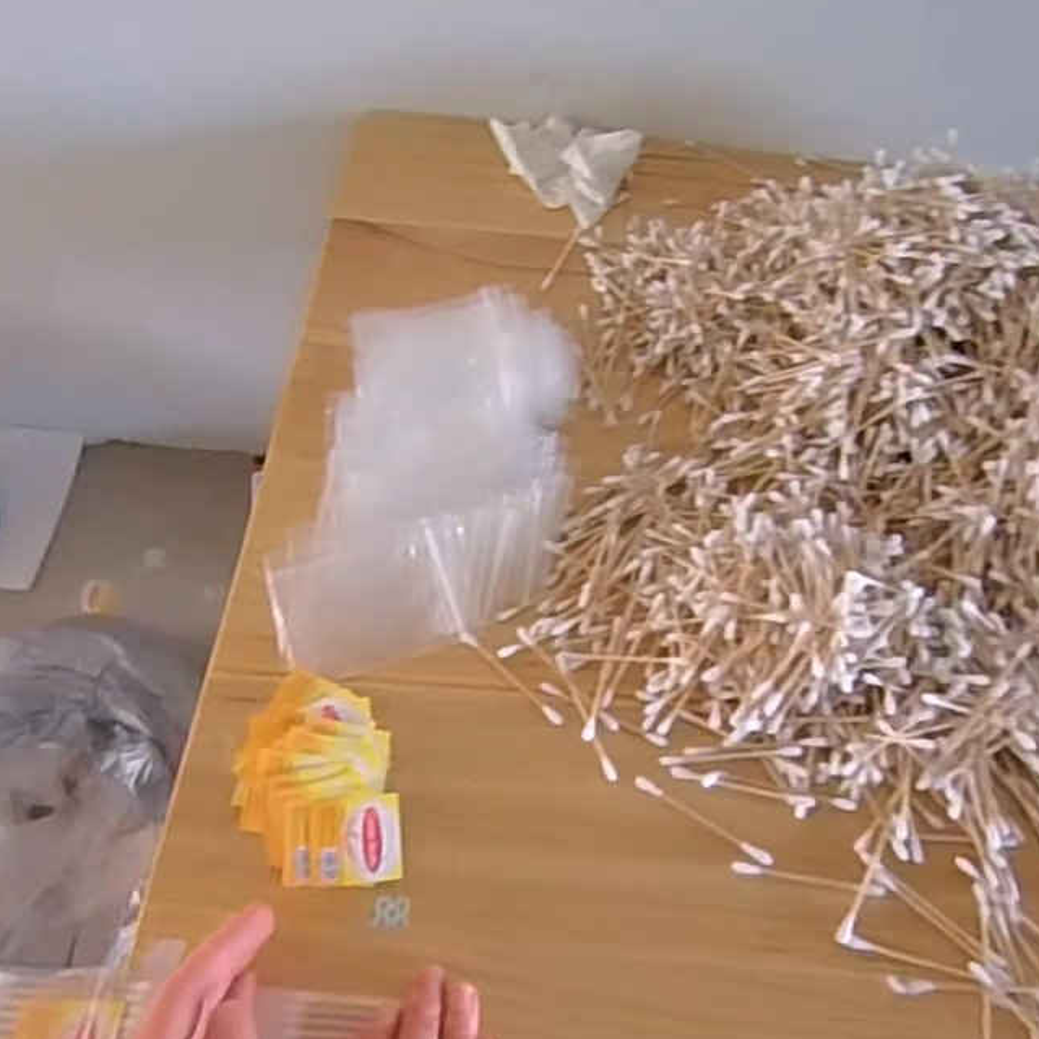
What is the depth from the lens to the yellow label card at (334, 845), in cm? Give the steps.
Edges: (282, 846), (403, 846)
True size across the view ≈ 6.1 cm
Size in pixels = 403 - 282 = 121 px
Focal length ≈ 920 px
Distance = focal length · true size / size in pixels = 920 · 6.1 / 121 = 46.4 cm
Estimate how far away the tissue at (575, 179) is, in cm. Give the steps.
Edges: (492, 134), (643, 135)
True size across the view ≈ 12.7 cm
Size in pixels = √((643 - 492)² + (135 - 134)²) = 151 px
Distance = focal length · true size / size in pixels = 920 · 12.7 / 151 = 77.4 cm
